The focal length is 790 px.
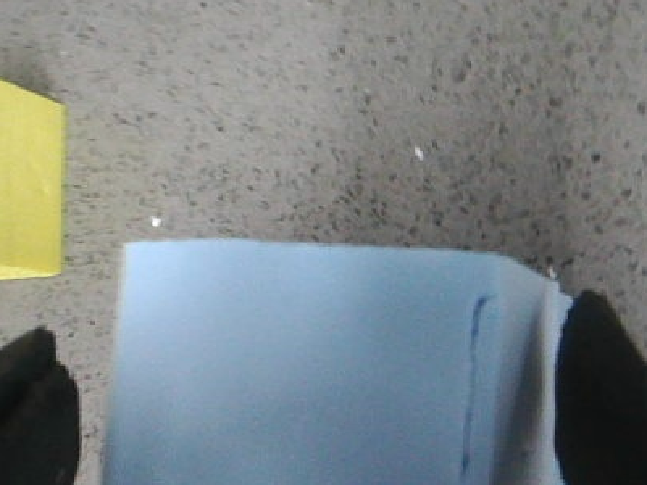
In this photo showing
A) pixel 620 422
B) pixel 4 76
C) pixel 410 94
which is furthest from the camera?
pixel 4 76

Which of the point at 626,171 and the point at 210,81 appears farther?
the point at 210,81

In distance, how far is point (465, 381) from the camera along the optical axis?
0.097 m

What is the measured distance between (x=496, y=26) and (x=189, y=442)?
0.159m

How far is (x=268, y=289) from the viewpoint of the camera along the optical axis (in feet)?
0.356

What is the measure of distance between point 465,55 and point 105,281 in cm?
13.8

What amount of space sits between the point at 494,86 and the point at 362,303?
0.136 meters

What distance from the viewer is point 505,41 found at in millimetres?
221

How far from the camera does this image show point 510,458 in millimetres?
106

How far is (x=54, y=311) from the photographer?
27.3 cm

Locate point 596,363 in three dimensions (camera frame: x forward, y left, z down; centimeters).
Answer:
(10.0, -3.4, 1.5)

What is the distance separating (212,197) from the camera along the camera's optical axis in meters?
0.254

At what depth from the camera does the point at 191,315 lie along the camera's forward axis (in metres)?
0.113

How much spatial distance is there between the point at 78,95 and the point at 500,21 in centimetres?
15.1

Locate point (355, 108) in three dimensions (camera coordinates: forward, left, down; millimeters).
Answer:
(238, -10, -40)

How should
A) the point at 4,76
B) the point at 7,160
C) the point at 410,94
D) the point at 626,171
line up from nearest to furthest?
1. the point at 626,171
2. the point at 410,94
3. the point at 7,160
4. the point at 4,76

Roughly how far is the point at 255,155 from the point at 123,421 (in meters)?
0.145

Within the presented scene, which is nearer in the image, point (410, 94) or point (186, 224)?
point (410, 94)

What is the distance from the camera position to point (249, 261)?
0.362 feet

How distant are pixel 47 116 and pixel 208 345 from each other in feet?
0.629

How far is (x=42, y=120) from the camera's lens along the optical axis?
27.3 centimetres

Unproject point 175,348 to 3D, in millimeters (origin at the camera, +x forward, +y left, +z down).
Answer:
(113, 21, 15)

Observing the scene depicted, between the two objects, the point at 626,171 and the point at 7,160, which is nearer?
the point at 626,171
